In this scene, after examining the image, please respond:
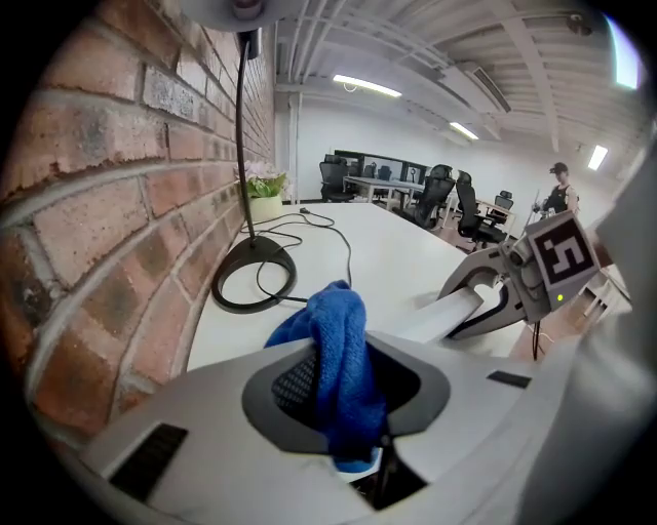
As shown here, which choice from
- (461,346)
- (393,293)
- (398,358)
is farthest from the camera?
(393,293)

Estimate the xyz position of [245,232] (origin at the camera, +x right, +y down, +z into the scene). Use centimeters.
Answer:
(-27.4, -6.8, 40.1)

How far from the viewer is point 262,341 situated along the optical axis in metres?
0.154

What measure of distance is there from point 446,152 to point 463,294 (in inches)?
229.55

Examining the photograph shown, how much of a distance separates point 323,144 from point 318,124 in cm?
45.8

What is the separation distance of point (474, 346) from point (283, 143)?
12.832 feet

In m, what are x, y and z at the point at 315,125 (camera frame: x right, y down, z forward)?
(-0.560, -2.858, 2.776)

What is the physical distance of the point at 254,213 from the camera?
0.468m

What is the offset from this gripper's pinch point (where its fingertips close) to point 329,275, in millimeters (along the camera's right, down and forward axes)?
(-29, -19, 158)

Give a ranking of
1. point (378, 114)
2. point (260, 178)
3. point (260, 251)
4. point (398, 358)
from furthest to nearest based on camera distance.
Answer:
point (378, 114) → point (260, 178) → point (260, 251) → point (398, 358)

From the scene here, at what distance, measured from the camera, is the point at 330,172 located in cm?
261.5

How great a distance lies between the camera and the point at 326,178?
8.601 feet

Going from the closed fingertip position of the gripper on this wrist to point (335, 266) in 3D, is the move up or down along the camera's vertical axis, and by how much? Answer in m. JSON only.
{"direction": "up", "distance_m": 0.033}

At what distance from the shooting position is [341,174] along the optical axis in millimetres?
2766

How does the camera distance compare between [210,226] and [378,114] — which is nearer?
[210,226]

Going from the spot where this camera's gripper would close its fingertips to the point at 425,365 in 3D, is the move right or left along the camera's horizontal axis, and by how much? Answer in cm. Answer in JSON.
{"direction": "right", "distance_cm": 2.8}

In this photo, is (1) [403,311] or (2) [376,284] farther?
(2) [376,284]

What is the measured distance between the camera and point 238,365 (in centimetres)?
5.4

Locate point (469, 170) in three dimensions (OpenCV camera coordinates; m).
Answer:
(4.138, -2.748, 3.744)

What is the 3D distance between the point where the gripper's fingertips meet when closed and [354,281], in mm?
150

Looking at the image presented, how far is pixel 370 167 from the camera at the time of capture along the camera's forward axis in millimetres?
3583

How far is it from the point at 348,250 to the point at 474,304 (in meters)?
0.255

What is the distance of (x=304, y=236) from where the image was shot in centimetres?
39.9

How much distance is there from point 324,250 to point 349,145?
386.4 cm

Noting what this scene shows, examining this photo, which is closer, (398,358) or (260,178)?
(398,358)

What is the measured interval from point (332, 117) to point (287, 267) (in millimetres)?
3997

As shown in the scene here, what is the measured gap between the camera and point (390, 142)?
3350mm
